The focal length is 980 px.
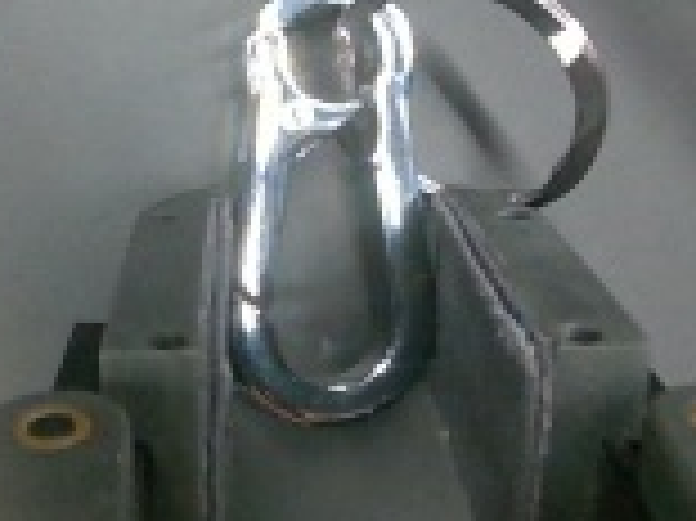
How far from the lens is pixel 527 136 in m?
0.118

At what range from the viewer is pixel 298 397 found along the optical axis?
0.315 ft

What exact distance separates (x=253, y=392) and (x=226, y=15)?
45 millimetres

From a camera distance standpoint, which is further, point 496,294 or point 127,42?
point 127,42

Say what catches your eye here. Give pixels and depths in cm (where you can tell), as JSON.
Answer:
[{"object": "dark key ring", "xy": [585, 92]}, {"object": "silver carabiner clip", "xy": [262, 235], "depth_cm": 9.3}]

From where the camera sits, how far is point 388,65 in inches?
3.68

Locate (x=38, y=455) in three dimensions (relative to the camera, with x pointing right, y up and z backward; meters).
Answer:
(-0.022, -0.014, -0.067)

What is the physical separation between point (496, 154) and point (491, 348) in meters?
0.038

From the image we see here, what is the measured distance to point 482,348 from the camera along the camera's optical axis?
8.5cm

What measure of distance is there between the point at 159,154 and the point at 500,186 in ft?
0.127

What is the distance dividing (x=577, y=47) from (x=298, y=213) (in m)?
0.045

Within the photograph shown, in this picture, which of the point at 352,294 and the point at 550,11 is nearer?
the point at 352,294

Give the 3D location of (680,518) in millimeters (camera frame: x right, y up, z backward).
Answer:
(21, -17, -67)

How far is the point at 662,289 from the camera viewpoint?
12.1 cm

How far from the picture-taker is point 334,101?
9.3 cm

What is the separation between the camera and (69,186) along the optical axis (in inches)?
4.33

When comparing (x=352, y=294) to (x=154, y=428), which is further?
(x=352, y=294)

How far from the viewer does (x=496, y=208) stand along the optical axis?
94 millimetres
